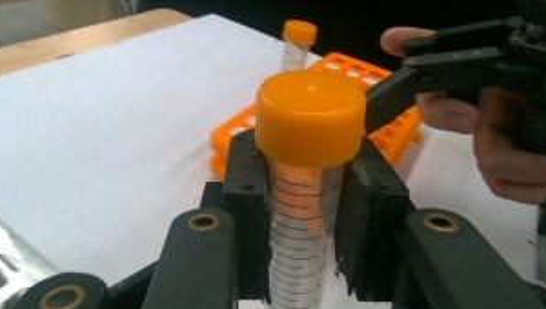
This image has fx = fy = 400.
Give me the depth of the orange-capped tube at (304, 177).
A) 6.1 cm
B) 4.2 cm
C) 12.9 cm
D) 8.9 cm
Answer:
D)
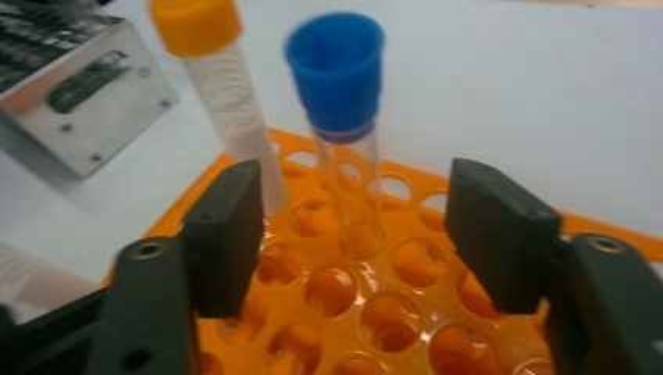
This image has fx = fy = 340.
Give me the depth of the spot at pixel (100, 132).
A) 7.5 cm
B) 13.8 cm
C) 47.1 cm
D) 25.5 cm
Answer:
D)
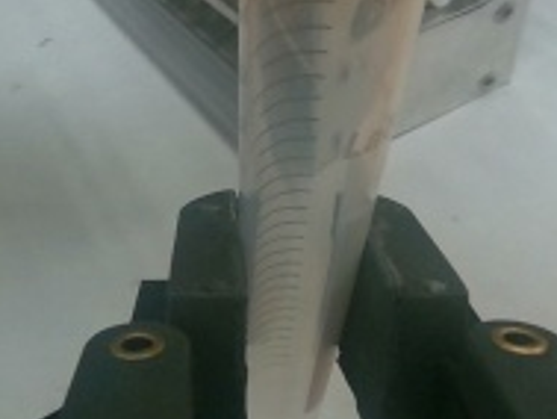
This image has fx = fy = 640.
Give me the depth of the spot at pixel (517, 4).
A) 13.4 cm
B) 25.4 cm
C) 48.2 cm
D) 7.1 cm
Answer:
B)
